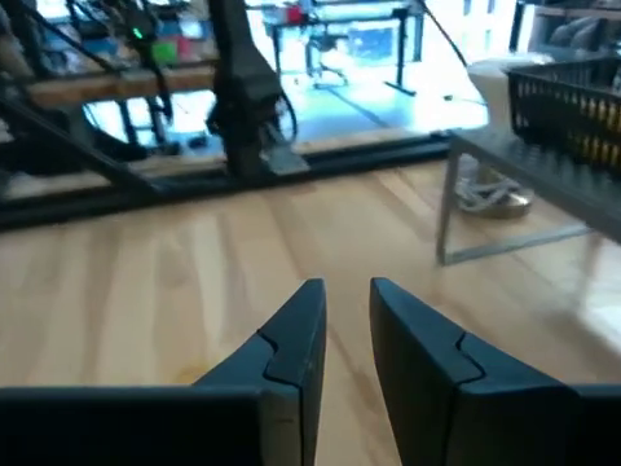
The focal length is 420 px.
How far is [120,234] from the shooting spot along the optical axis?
19.97 inches

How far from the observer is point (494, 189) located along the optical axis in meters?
0.49

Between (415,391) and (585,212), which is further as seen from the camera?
(585,212)

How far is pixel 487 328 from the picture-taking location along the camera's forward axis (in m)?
0.34

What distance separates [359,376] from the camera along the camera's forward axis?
12.22 inches

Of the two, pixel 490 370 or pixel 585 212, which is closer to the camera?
pixel 490 370

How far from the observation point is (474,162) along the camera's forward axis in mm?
570

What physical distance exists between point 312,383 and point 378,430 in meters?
0.23

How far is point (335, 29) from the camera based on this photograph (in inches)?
158.11

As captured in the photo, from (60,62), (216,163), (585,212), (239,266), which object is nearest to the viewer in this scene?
(585,212)

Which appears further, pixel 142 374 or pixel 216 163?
pixel 216 163

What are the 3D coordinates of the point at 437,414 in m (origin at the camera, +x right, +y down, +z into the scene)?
(0.020, 0.029, 0.067)

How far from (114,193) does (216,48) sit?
23.5cm

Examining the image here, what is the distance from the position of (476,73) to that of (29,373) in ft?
1.64

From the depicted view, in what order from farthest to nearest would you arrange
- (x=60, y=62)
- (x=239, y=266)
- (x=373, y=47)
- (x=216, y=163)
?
(x=373, y=47), (x=60, y=62), (x=216, y=163), (x=239, y=266)

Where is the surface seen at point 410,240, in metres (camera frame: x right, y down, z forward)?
(0.111, 0.008, 0.465)

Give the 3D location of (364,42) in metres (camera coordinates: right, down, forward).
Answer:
(0.536, -1.901, 4.154)

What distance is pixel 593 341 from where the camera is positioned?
1.071 ft

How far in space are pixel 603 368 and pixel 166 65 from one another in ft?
5.01

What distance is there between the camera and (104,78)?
1.40m

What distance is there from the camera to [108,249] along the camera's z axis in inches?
18.98

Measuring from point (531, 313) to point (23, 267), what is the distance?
0.51 m

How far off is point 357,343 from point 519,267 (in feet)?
0.63
